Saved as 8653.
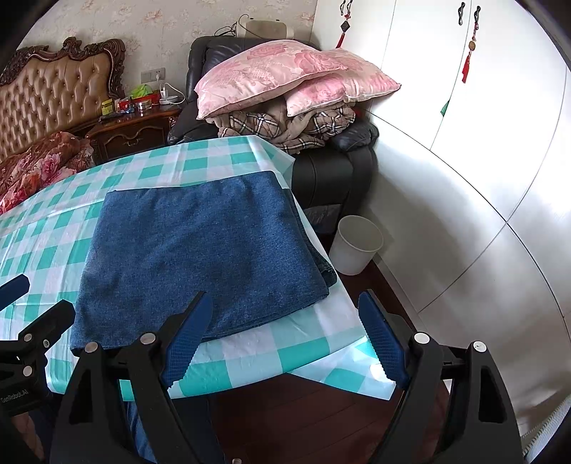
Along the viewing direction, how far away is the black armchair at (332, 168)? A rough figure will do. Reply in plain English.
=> 88 cm from the camera.
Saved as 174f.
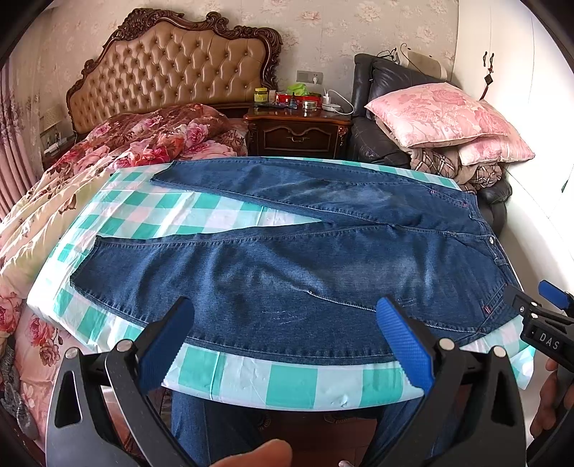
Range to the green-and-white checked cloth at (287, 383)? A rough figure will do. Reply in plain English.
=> I'd estimate 22 cm.
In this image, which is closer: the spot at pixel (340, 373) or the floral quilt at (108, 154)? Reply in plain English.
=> The spot at pixel (340, 373) is closest.
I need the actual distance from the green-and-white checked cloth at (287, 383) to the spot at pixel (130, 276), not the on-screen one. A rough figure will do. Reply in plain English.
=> My estimate is 32 cm.
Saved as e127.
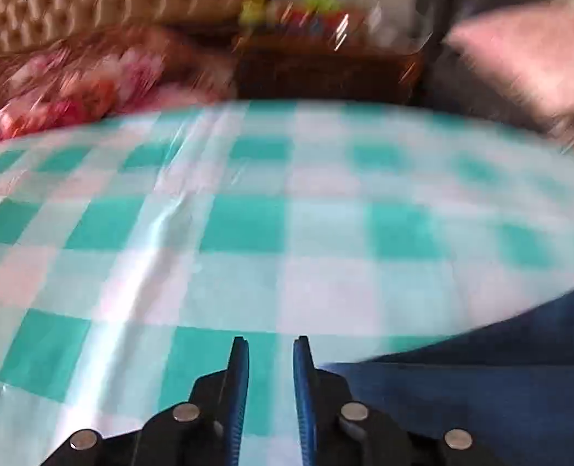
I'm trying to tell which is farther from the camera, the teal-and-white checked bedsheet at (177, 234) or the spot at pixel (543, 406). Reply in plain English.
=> The teal-and-white checked bedsheet at (177, 234), it's more distant.
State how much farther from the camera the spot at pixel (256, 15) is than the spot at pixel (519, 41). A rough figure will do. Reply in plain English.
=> The spot at pixel (256, 15) sits 41 cm further back.
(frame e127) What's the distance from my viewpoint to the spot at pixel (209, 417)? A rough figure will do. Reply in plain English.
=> About 8 cm.
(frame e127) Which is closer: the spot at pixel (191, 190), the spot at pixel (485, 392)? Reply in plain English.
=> That's the spot at pixel (485, 392).
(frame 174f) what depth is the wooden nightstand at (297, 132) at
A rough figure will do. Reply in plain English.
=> Roughly 112 cm.
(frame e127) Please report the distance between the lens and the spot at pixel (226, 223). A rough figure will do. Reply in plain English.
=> The camera is 25 cm from the spot at pixel (226, 223).
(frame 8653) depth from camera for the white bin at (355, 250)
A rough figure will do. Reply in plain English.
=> It's about 95 cm away.
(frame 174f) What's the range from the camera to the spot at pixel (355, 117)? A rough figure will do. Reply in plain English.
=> 113 cm or so.
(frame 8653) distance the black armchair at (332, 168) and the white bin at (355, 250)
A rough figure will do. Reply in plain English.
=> Roughly 37 cm.
